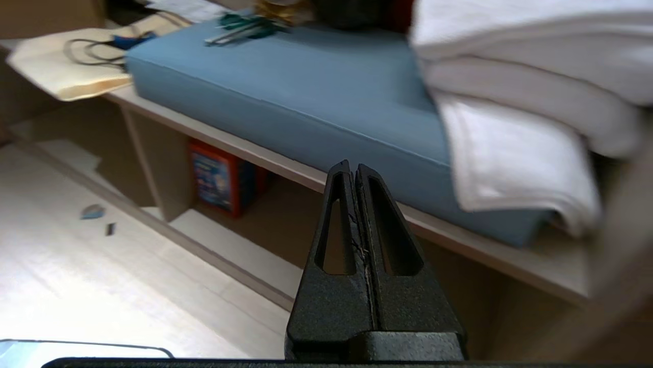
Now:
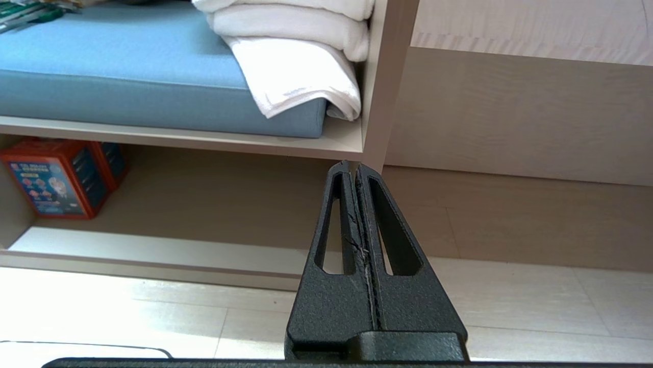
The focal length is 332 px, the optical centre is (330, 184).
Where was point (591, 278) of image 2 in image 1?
hidden
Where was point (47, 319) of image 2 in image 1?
[66, 316]
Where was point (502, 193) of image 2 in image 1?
hidden
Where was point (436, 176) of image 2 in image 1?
hidden
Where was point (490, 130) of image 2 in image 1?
hidden
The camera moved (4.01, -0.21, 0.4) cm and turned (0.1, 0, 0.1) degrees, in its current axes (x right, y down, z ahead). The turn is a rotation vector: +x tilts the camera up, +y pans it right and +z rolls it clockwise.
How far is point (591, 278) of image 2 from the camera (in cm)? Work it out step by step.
Same point in image 1: hidden, so can't triangulate
Depth by eye: about 86.8 cm
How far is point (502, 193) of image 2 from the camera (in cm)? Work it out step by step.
Same point in image 1: hidden, so can't triangulate
Depth by eye: about 106.4 cm
